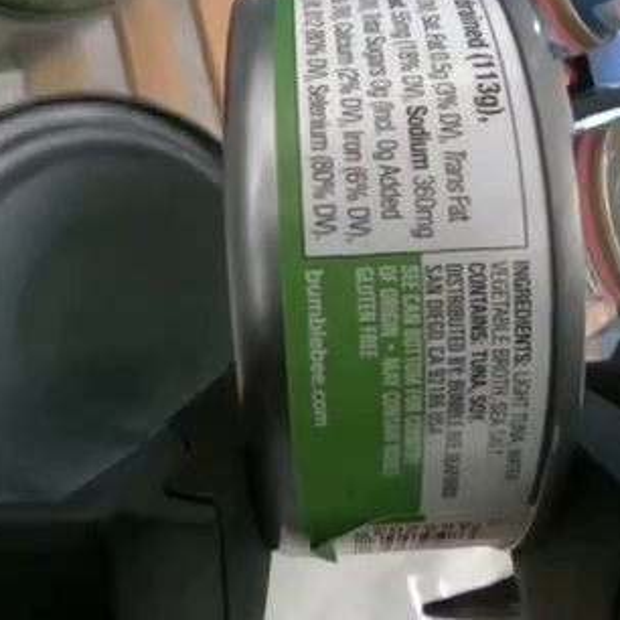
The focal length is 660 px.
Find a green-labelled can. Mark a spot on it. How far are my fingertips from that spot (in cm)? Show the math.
Where the fingertips would meet: at (376, 376), depth ≈ 11.0 cm
Green-labelled can: at (402, 256), depth ≈ 6.4 cm
Forward = object depth - fingertip depth = 6.4 - 11.0 = -4.6 cm
Right of the fingertips ≈ -0.2 cm
Down from the fingertips ≈ -2.0 cm
Straight-line distance = sqrt(forward^2 + right^2 + down^2) = sqrt((-4.6)^2 + (-0.2)^2 + (-2.0)^2) = 5.0 cm
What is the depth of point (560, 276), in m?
0.07
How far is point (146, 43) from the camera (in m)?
0.17
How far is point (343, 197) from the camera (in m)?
0.06
